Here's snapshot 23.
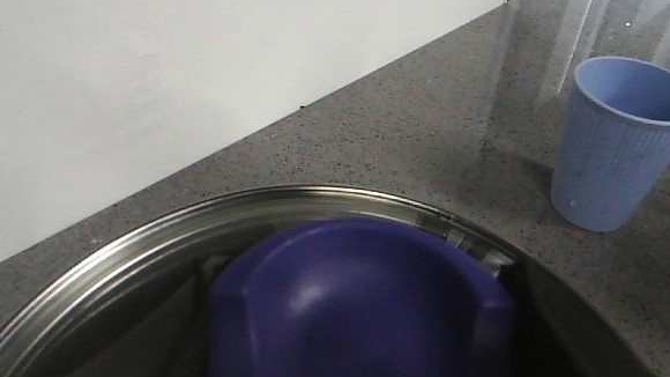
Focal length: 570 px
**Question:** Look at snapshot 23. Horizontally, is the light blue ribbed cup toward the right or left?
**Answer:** Right

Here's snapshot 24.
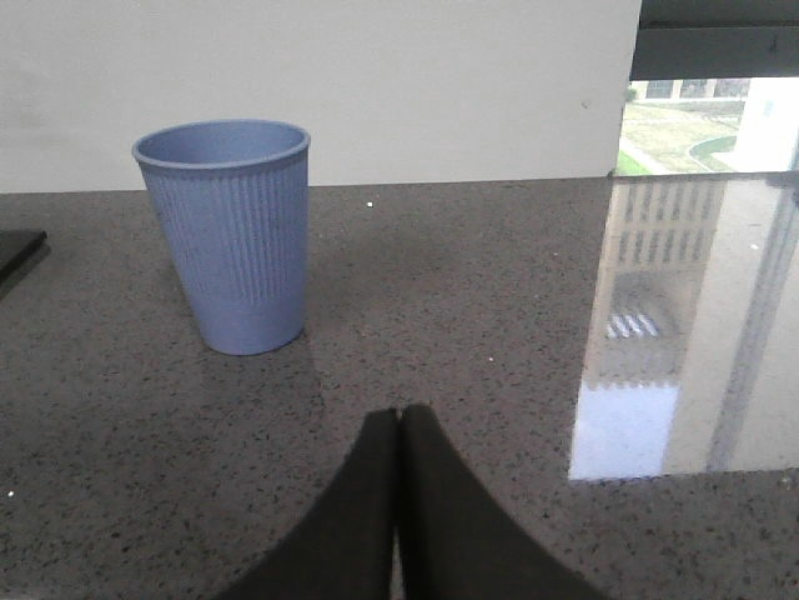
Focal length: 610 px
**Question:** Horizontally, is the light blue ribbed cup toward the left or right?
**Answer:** Left

